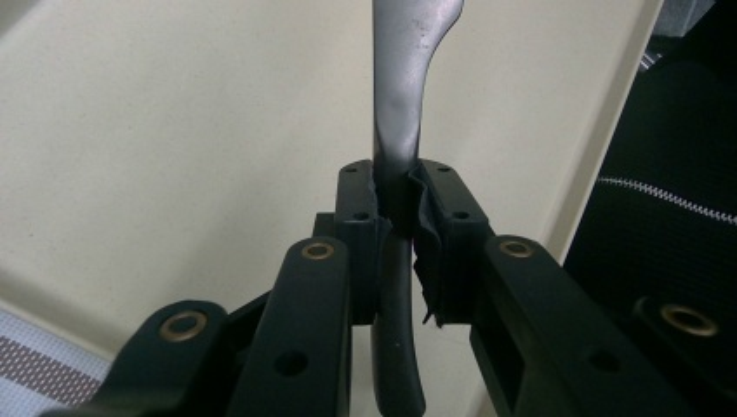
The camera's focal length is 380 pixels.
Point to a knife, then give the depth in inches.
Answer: (402,131), 3.9 inches
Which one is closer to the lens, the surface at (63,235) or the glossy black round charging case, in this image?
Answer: not in the image
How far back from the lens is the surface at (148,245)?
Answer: approximately 6.0 inches
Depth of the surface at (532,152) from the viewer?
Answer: approximately 8.4 inches
